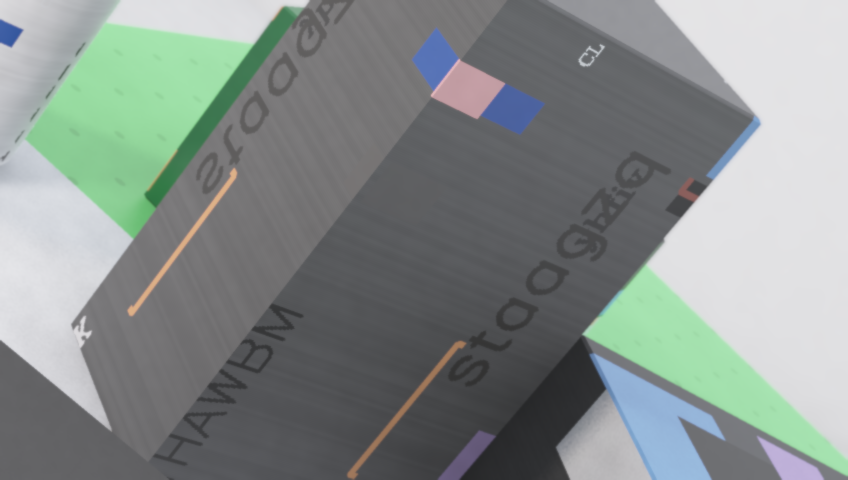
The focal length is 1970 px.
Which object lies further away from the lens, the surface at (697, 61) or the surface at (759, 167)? The surface at (759, 167)
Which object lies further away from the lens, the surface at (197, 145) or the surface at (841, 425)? The surface at (841, 425)
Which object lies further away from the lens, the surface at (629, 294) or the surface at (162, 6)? The surface at (162, 6)
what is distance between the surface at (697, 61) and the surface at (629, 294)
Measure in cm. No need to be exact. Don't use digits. Thirty-eight centimetres
